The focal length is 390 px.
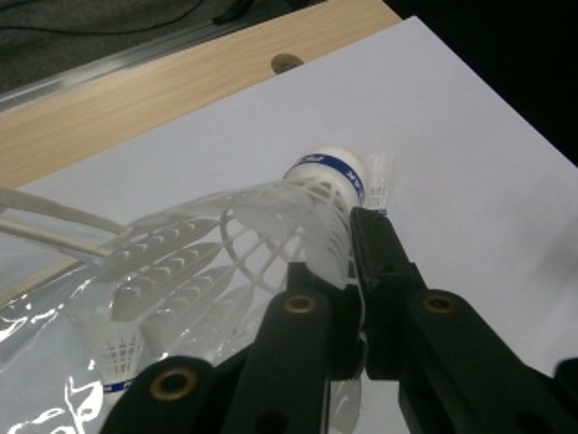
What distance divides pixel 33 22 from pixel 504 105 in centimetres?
141.2

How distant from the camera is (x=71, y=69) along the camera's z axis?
1245 mm

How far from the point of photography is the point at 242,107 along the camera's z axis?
1.504 ft

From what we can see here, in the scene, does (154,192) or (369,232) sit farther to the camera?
(154,192)

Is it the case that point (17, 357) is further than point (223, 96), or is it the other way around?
point (223, 96)

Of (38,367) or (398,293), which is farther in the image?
(38,367)

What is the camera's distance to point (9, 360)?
0.307 meters

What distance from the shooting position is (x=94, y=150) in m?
0.413

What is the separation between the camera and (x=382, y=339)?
77mm

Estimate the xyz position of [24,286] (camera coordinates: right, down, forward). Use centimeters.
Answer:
(-21.5, 5.7, 32.9)

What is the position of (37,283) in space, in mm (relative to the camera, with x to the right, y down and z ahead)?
(-207, 54, 332)

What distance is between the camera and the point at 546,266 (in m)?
0.460

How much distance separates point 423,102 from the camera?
0.533 metres

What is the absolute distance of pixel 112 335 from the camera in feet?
1.002

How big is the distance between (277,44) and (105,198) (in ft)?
1.066

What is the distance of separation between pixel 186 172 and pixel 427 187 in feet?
0.920

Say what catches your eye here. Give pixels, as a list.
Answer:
- shuttlecock (288,217)

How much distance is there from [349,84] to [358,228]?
450mm
